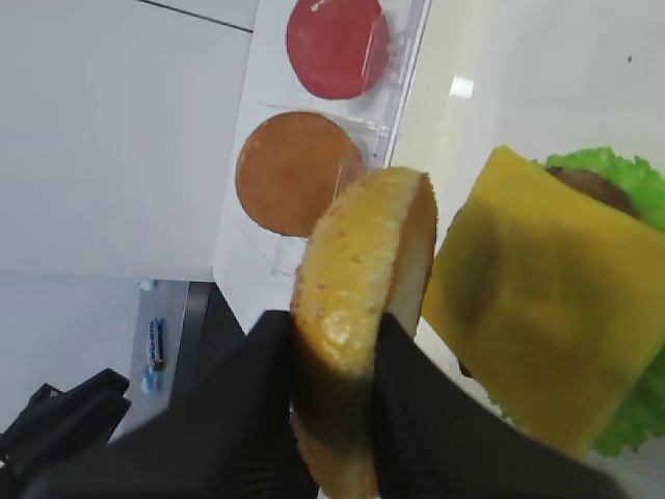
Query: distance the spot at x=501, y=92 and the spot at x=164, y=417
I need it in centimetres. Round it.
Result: Around 25 cm.
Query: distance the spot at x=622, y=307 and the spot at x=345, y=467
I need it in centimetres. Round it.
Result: Around 10 cm.
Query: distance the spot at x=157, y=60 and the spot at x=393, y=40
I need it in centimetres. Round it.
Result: Around 47 cm.
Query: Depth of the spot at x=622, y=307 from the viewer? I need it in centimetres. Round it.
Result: Around 16 cm.
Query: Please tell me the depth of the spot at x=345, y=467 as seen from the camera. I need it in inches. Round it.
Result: Around 4 in.
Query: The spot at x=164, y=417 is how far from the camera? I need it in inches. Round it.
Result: Around 3 in.
